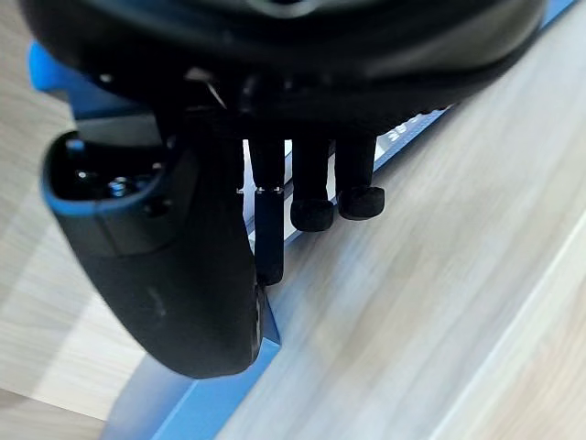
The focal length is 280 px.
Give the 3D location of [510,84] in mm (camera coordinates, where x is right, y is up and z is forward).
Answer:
(98, 63, 127)

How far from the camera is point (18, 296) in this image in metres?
0.32

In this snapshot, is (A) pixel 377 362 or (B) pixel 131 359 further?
(B) pixel 131 359

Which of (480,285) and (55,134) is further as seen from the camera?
(55,134)

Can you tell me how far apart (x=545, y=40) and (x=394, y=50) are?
0.14 meters

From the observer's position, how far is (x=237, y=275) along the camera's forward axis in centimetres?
6.9

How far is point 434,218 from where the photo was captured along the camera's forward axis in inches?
4.94

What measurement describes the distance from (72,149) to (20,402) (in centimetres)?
48.7

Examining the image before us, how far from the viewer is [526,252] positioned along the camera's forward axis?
0.09m

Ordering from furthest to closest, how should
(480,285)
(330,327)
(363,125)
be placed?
(330,327) > (480,285) > (363,125)

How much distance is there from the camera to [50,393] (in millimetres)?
352

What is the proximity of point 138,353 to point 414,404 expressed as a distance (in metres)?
0.39

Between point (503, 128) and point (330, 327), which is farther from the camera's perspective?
point (330, 327)

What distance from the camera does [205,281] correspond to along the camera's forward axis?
0.06m

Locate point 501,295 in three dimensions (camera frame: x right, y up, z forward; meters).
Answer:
(0.066, -0.024, 0.090)

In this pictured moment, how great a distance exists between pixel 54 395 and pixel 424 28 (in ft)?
1.71

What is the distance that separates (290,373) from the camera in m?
0.15

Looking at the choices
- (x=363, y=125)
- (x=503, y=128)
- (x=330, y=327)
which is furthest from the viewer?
(x=330, y=327)

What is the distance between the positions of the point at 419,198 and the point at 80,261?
0.439 ft

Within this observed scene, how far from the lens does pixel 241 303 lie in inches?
2.89

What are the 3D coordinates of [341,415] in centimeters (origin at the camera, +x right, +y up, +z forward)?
(1.9, -8.1, 11.7)

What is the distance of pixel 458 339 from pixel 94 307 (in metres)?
0.40

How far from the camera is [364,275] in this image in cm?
14.3
